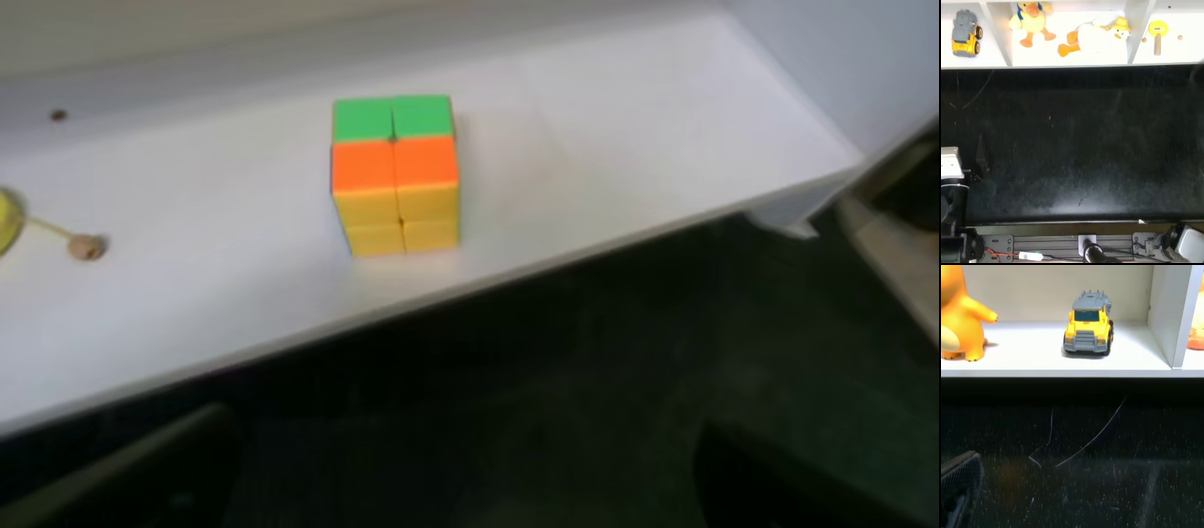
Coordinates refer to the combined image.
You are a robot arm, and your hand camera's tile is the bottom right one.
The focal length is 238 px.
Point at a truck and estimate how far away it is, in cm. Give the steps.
Location: (1088, 325)
Opposite edges: (1087, 352), (1091, 290)
Size in pixels = √((1091 − 1087)² + (352 − 290)²) = 62 px
Actual size ≈ 8.4 cm
Distance from the camera = focal length × actual size / size in pixels = 238 × 8.4 / 62 = 32.2 cm
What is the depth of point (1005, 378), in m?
0.478
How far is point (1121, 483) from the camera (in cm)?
26.9
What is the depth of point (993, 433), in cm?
34.5
